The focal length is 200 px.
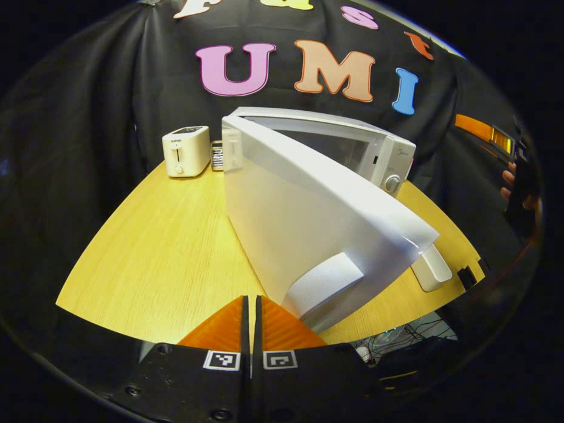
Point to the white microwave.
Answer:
[350,140]

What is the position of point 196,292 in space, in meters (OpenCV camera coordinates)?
(-0.125, 0.140, 0.249)

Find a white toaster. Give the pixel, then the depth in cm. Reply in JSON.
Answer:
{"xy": [185, 150], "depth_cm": 48.7}

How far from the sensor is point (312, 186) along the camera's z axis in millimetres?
128

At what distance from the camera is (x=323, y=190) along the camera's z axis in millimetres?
120

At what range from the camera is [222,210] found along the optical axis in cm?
43.4

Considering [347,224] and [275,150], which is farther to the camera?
[275,150]

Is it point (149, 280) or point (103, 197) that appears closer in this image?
point (149, 280)

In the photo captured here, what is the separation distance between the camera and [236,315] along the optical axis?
0.105 m

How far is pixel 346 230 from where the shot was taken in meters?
0.108

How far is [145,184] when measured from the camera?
488 mm

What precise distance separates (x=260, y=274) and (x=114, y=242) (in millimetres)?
313

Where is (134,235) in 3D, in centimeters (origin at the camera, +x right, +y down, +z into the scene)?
(-30.2, 5.5, 31.6)

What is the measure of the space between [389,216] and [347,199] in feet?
0.085

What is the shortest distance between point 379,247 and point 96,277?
408mm

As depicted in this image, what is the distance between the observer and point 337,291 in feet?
0.321

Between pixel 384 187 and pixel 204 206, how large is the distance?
1.422 ft

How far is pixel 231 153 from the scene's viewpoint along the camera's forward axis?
270mm

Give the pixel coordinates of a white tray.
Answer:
[432,268]

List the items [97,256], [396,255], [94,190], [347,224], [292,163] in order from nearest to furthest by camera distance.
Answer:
[396,255]
[347,224]
[292,163]
[97,256]
[94,190]
